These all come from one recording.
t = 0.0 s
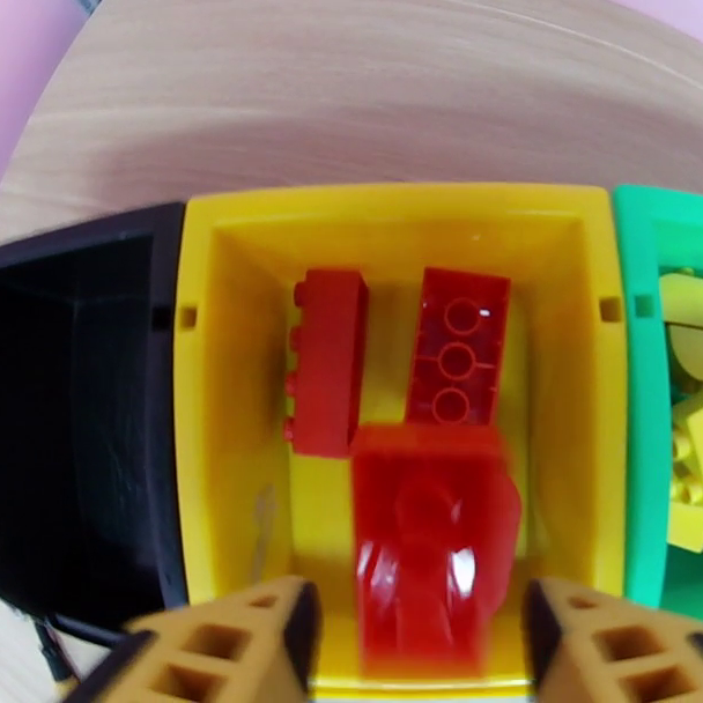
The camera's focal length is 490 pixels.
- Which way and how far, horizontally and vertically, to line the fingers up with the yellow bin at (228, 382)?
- 2.2 inches to the left; 0.7 inches up
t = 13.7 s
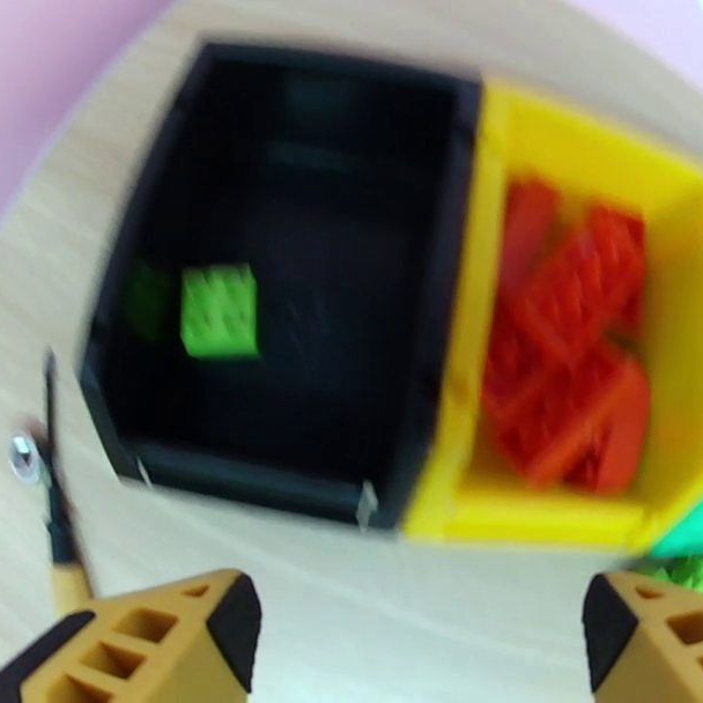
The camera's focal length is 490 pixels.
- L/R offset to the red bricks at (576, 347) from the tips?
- 2.5 inches to the right
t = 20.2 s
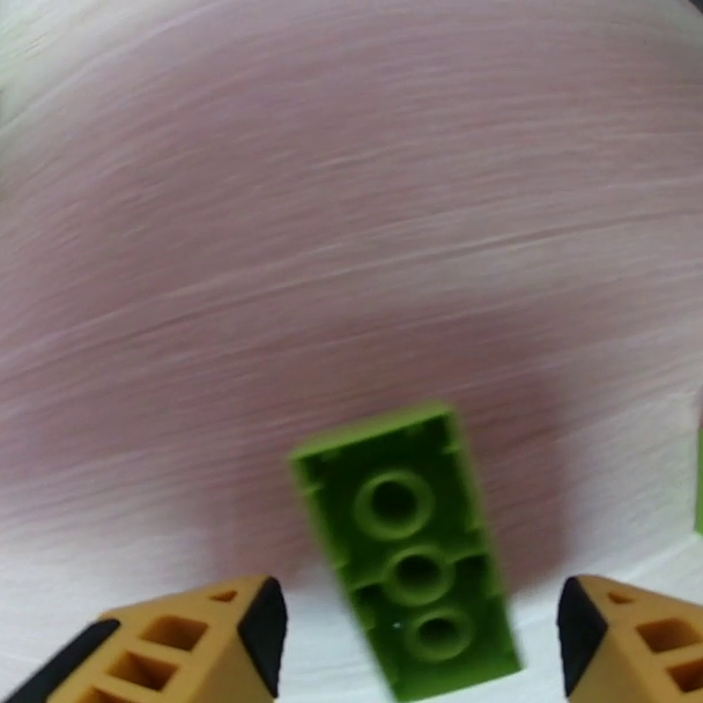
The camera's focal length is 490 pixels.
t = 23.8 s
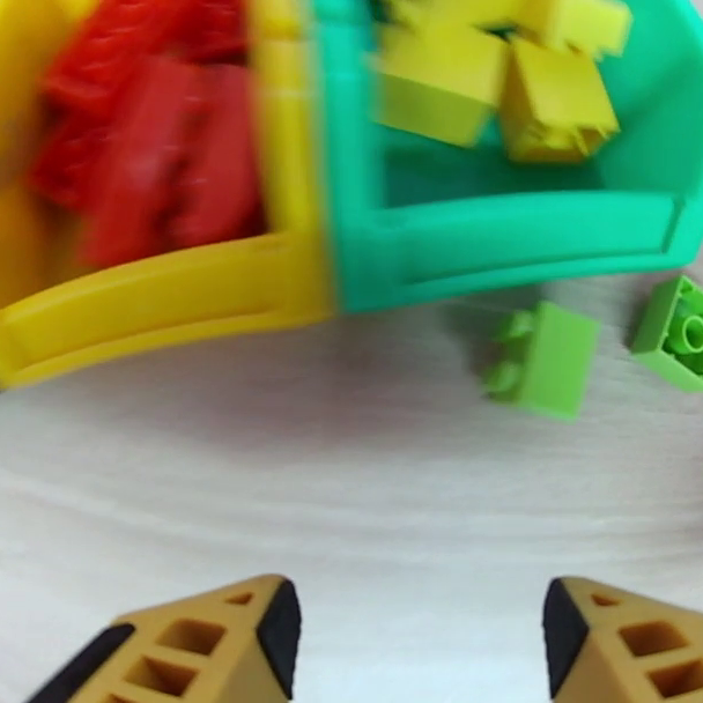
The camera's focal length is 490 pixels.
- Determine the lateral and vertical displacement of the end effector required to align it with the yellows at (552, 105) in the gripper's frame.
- 1.6 inches to the right; 3.7 inches up
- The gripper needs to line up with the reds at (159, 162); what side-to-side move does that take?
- 3.0 inches to the left
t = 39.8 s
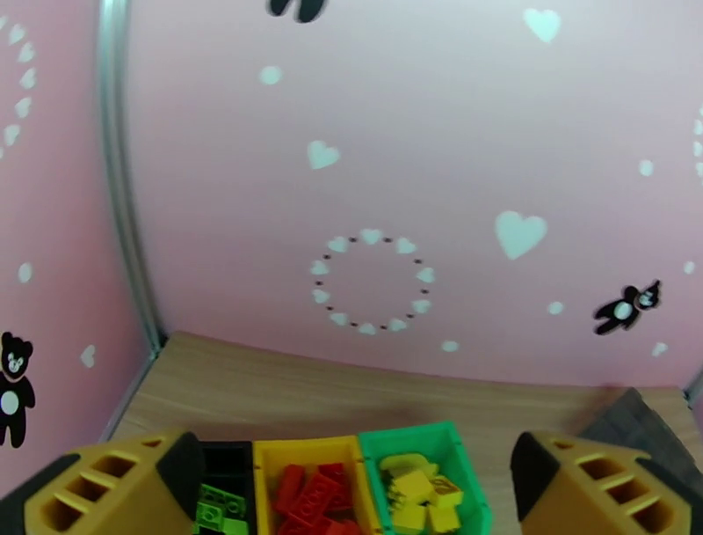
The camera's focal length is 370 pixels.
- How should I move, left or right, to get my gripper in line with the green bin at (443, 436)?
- right
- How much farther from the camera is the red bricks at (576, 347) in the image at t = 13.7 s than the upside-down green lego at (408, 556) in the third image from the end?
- 3.9 inches
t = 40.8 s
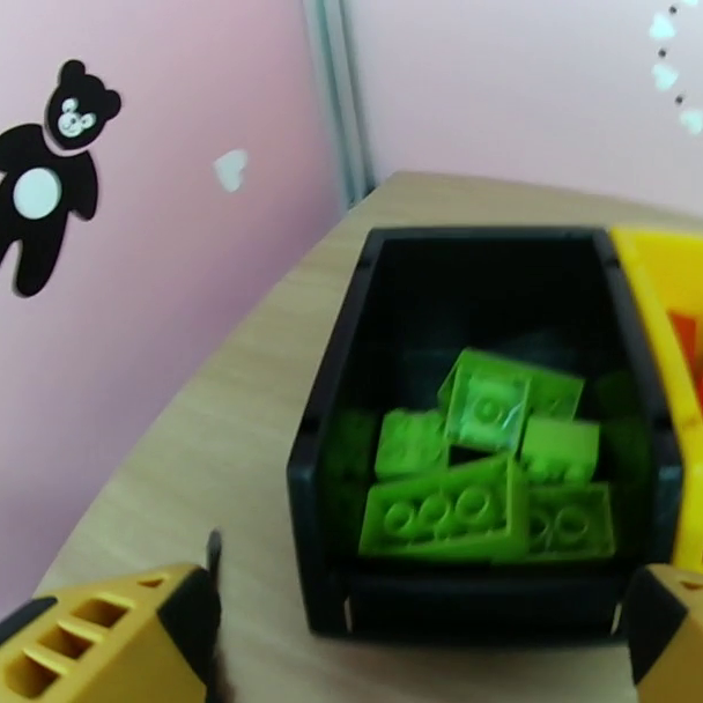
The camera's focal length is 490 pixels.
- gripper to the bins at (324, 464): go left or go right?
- left
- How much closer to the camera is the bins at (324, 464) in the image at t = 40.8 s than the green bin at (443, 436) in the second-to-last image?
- 10.6 inches
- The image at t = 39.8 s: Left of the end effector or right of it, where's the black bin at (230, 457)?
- left
